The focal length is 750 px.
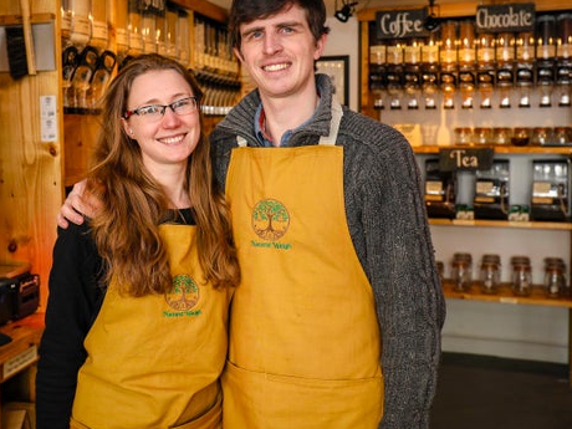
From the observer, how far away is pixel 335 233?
5.60 ft

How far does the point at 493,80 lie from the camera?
493cm

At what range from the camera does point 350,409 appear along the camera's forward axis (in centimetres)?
173

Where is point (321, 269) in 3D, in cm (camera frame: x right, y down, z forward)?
(8, 12, 172)

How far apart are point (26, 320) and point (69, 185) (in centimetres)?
61

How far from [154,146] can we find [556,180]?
12.8 ft

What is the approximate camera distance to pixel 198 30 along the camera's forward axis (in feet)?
14.7

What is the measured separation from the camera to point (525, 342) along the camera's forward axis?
5.44 m

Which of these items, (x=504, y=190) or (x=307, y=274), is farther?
(x=504, y=190)

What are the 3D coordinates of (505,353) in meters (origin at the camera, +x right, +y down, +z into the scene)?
(1.54, 0.98, 5.49)

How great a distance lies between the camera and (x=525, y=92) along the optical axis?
16.8 ft

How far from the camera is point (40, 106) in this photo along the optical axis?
2900mm

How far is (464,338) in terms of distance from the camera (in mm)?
5561

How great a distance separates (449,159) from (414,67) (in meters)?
0.66

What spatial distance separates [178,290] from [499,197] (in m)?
3.71

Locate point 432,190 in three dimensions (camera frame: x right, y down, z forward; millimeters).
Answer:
(969, -158, 5116)

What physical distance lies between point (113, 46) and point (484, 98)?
2778 mm

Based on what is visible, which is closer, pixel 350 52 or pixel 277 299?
pixel 277 299

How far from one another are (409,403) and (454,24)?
3832 millimetres

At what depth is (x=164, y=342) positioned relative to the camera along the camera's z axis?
1672mm

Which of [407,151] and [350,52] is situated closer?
[407,151]
